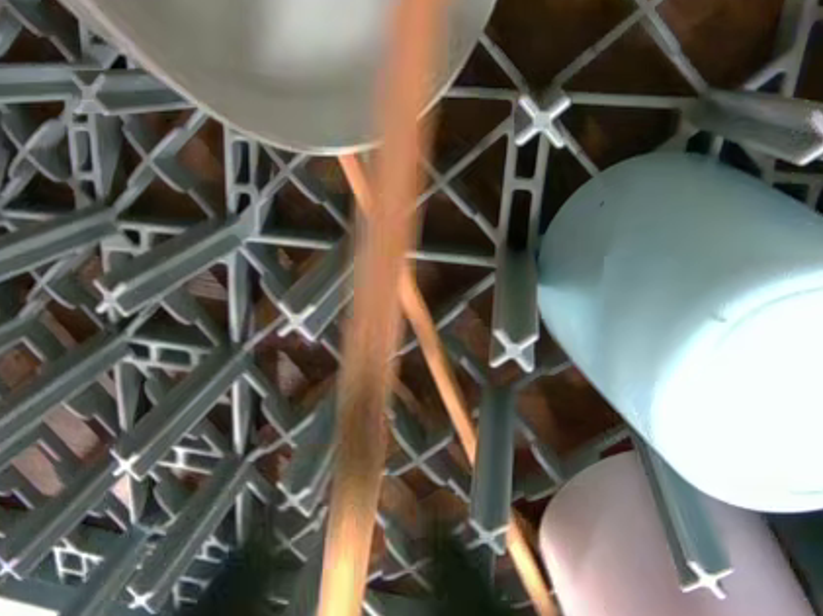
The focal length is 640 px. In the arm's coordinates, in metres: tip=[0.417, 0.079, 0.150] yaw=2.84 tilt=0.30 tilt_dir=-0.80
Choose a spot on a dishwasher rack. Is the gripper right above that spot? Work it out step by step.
Dishwasher rack: pixel (22, 237)
Going straight down, the gripper lands at: (356, 501)
Offset right in the image ~ -0.134 m
Offset up in the image ~ 0.016 m
Image right, in the arm's axes = (cos(yaw), sin(yaw)) = (cos(2.84), sin(2.84)) = (-0.955, 0.297)
Image up, in the arm's axes = (-sin(yaw), cos(yaw)) = (-0.297, -0.955)
Move = offset right * image right + offset up * image up = -0.134 * (-0.955, 0.297) + 0.016 * (-0.297, -0.955) = (0.123, -0.055) m
Goal = tip + move = (0.417, 0.079) + (0.123, -0.055) = (0.540, 0.024) m
Distance to move = sqrt(0.123**2 + (-0.055)**2) = 0.135 m
Lined up (within 0.02 m)? 0.135 >= 0.02, so no
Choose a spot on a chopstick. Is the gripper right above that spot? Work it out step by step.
Chopstick: pixel (364, 394)
Going straight down, the gripper lands at: (356, 501)
Offset right in the image ~ 0.001 m
Offset up in the image ~ 0.018 m
Image right, in the arm's axes = (cos(yaw), sin(yaw)) = (cos(2.84), sin(2.84)) = (-0.955, 0.297)
Image up, in the arm's axes = (-sin(yaw), cos(yaw)) = (-0.297, -0.955)
Move = offset right * image right + offset up * image up = 0.001 * (-0.955, 0.297) + 0.018 * (-0.297, -0.955) = (-0.006, -0.017) m
Goal = tip + move = (0.417, 0.079) + (-0.006, -0.017) = (0.411, 0.062) m
Distance to move = sqrt((-0.006)**2 + (-0.017)**2) = 0.018 m
Lined up (within 0.02 m)? 0.018 < 0.02, so yes
